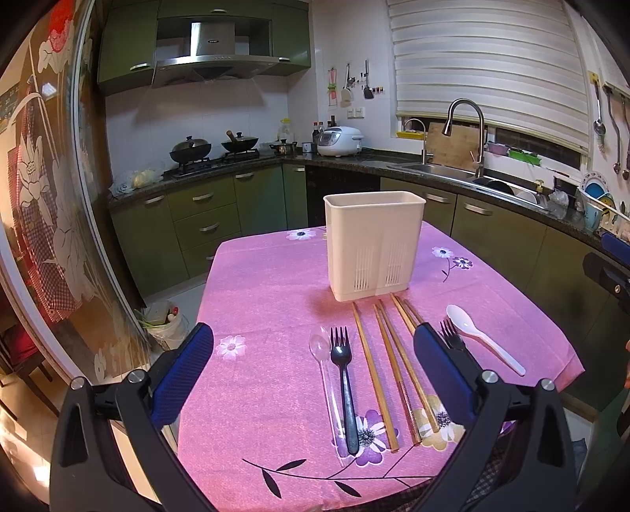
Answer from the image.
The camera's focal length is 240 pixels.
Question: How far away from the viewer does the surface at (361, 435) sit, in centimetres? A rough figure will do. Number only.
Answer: 19

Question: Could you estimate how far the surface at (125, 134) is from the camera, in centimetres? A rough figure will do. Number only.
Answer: 128

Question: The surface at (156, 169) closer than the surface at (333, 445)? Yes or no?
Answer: No.

